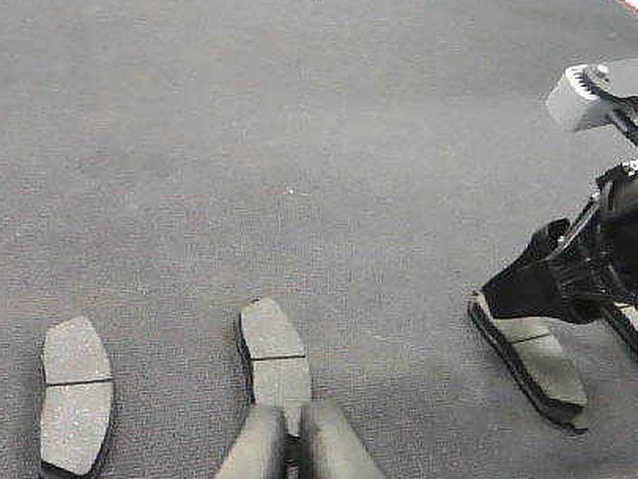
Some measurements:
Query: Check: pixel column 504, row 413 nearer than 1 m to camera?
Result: yes
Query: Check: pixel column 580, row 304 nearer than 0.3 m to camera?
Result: no
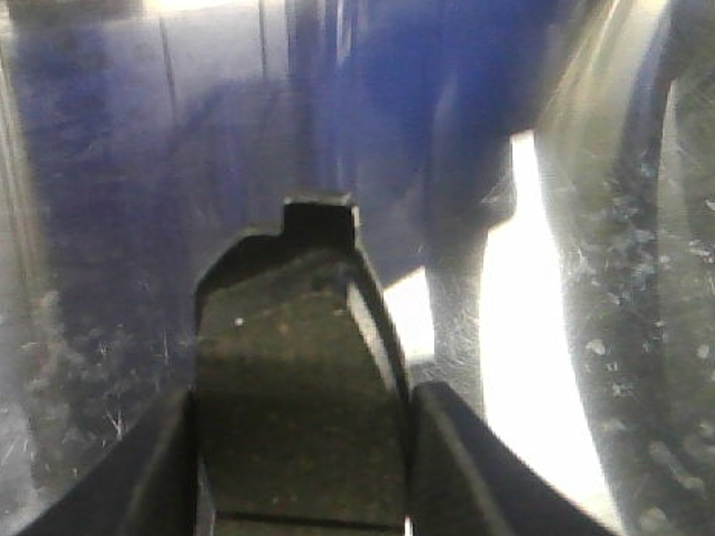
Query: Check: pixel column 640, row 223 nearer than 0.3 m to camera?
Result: no
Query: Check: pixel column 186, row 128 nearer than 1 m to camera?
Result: yes
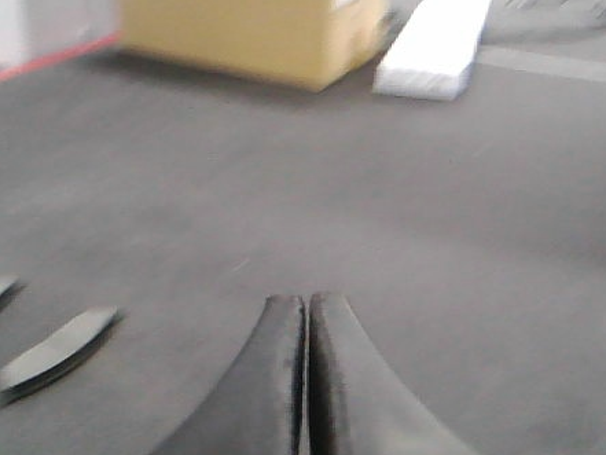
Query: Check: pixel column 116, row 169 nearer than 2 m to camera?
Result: yes
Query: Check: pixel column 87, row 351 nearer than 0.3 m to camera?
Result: no
